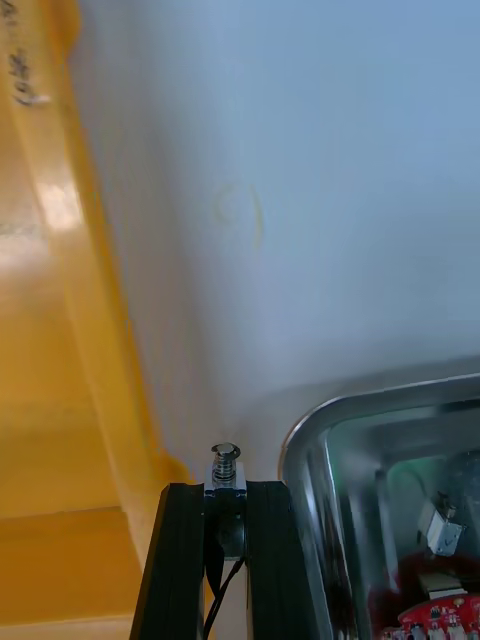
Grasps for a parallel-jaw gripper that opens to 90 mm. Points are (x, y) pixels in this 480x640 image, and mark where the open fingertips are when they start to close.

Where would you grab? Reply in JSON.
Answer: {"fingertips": [[411, 518], [475, 532]]}

